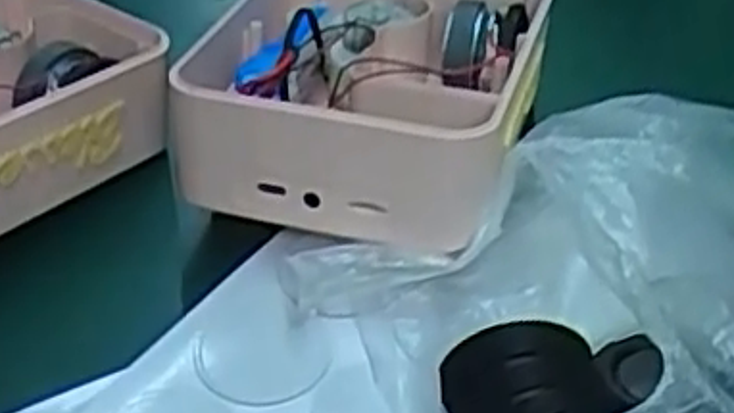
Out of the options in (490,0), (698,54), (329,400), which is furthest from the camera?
(698,54)

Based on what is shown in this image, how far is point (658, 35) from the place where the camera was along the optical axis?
23.28 inches

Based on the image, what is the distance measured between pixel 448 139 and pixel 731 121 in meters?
0.091

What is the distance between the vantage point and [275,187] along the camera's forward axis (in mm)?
336

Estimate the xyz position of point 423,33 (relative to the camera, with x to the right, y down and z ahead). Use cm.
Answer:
(1.7, -5.4, 37.0)

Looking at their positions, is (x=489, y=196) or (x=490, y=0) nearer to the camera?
(x=489, y=196)

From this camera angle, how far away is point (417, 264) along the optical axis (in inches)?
12.84

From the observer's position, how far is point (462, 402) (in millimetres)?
276

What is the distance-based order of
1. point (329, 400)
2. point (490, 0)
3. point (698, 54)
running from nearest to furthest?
point (329, 400) < point (490, 0) < point (698, 54)

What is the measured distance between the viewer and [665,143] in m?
0.323

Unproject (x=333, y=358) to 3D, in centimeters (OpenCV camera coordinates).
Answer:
(-0.9, 4.2, 31.9)

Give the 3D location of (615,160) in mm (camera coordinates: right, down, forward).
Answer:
(66, -12, 315)

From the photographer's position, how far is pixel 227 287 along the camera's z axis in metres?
0.337

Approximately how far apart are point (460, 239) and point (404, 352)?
35 mm

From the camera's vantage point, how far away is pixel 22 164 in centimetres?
33.7

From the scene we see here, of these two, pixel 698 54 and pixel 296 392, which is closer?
pixel 296 392

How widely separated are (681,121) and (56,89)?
0.182 m

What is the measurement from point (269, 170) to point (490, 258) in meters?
0.068

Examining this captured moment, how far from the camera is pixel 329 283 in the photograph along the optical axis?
12.87 inches

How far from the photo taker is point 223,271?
338 mm

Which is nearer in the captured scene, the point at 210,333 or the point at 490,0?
the point at 210,333

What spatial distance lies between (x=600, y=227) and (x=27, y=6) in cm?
22.5

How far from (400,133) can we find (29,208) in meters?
0.120
